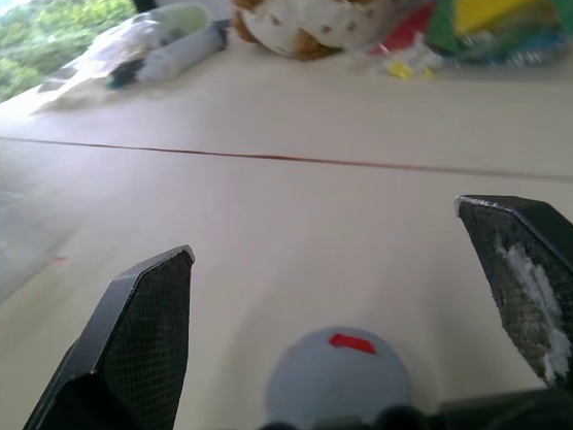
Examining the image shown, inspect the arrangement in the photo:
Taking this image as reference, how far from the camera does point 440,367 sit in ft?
0.387

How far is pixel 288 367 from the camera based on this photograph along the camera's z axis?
12.1 centimetres

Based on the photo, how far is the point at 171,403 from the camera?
74 mm

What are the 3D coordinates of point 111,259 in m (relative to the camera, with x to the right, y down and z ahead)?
(-0.094, 0.024, 0.216)

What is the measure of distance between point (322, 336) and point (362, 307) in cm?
2.5

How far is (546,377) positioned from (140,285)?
0.073 m

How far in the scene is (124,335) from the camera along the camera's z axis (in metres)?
0.066

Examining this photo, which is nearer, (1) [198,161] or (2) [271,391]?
(2) [271,391]

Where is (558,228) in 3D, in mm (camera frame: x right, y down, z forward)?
(46, 2, 68)

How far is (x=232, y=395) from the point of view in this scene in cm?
12.1

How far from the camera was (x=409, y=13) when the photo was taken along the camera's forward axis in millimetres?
355

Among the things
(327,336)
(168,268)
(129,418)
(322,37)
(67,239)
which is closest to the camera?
(129,418)

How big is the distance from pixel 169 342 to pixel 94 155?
31.5cm

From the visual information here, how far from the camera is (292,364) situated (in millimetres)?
121

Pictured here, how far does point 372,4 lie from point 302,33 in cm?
6.7

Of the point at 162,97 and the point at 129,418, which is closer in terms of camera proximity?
the point at 129,418

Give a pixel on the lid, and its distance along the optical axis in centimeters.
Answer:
(338, 373), 11.5 centimeters

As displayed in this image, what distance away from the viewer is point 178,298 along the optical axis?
9.1 cm

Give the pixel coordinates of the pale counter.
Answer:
(298, 215)
